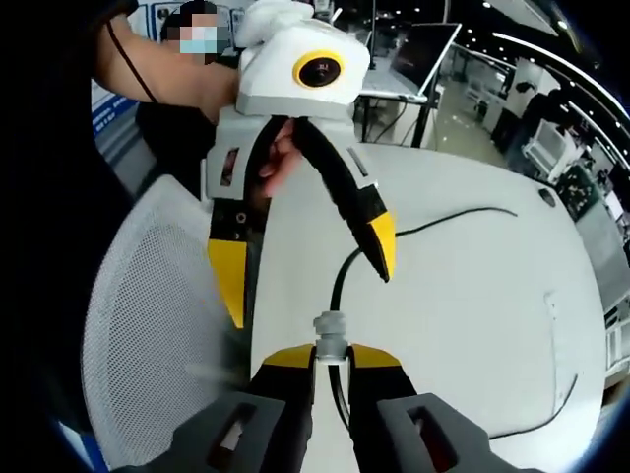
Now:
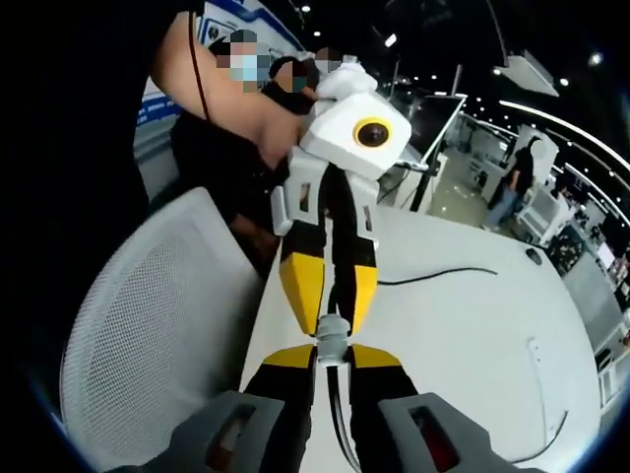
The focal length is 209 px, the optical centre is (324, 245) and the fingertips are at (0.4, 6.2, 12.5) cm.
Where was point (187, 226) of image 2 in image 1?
[163, 217]
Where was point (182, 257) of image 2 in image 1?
[166, 249]
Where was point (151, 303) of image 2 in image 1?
[149, 298]
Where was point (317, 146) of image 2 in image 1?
[252, 100]
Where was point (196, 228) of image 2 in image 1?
[171, 217]
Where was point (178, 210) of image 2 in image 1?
[150, 204]
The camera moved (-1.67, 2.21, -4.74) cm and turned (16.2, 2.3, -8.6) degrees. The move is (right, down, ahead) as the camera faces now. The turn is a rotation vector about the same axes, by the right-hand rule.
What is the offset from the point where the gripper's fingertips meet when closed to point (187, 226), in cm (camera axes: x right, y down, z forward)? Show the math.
Same point in image 1: (163, 217)
Lens distortion: too large to triangulate
Depth by eye ~ 24.8 cm
Right of the camera ~ -19.4 cm
Down from the camera ~ -2.7 cm
Offset = (right, down, depth) - fingertips = (-19.4, -2.7, 24.8) - (0.4, 6.2, 12.5) = (-19.8, -8.9, 12.3) cm
If I closed now, would that point be between the fingertips? no
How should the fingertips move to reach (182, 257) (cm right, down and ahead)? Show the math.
Same point in image 1: (166, 249)
Lens distortion: too large to triangulate
Depth by eye ~ 24.1 cm
Right of the camera ~ -19.7 cm
Down from the camera ~ 1.7 cm
Offset = (right, down, depth) - fingertips = (-19.7, 1.7, 24.1) - (0.4, 6.2, 12.5) = (-20.1, -4.5, 11.6) cm
If I closed now, would that point be between the fingertips? no
